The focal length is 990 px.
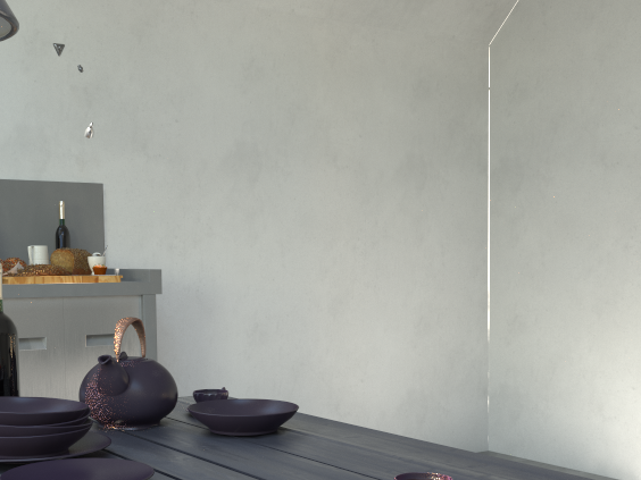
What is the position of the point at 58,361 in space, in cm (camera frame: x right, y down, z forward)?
(-100, 46, 374)

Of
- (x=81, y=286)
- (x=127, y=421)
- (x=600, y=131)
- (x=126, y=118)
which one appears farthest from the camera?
(x=600, y=131)

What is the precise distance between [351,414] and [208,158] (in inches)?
61.4

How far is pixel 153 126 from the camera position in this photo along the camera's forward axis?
4.60 metres

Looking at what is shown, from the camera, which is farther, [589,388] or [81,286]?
[589,388]

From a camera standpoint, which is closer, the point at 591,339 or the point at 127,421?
the point at 127,421

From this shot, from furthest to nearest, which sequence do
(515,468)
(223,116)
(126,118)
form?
1. (223,116)
2. (126,118)
3. (515,468)

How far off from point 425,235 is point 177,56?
5.67ft

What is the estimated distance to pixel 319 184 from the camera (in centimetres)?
514

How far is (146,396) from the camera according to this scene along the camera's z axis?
6.59ft

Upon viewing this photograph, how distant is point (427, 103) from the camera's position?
5.59 meters

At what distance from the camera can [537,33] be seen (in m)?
5.58

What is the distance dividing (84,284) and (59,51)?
115cm

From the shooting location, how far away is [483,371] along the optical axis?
5.81 metres

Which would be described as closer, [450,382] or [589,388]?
[589,388]

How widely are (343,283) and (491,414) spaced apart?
52.1 inches

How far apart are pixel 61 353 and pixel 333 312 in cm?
178

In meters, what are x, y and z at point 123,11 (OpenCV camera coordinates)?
(-0.88, -1.02, 4.53)

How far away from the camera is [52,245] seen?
4.29 meters

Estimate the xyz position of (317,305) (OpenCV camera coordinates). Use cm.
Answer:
(-2, 34, 512)

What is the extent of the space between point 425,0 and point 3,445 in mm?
4230

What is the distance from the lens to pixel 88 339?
3.84 m

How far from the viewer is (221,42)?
4.83 metres
